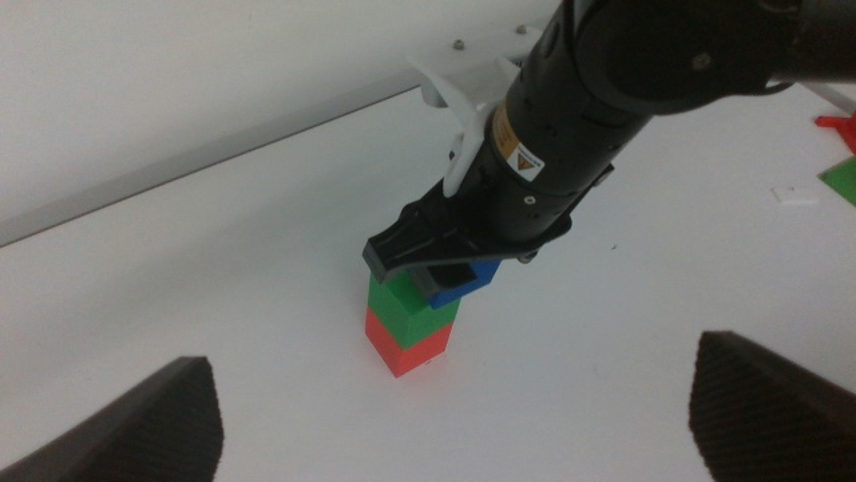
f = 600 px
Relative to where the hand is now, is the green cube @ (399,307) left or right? Left.
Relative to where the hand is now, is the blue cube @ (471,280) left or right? Right.
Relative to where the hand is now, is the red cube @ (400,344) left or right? Left.
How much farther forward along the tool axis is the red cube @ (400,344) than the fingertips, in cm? 29.0 cm.
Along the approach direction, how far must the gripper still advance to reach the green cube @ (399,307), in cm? 27.7 cm.
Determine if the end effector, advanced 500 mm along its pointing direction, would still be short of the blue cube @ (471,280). Nope.
